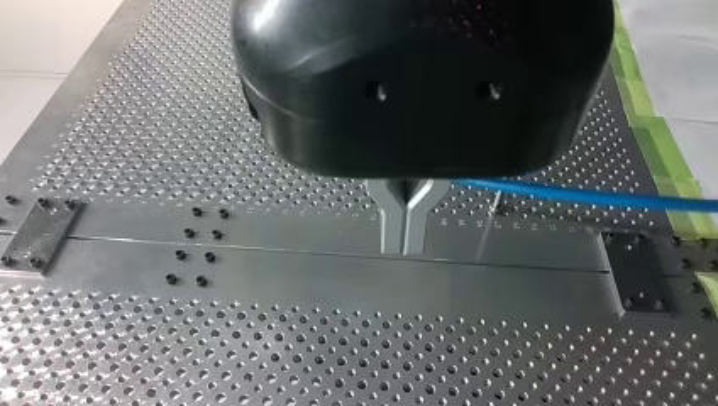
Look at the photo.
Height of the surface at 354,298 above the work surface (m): 0.000
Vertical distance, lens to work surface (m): 0.439
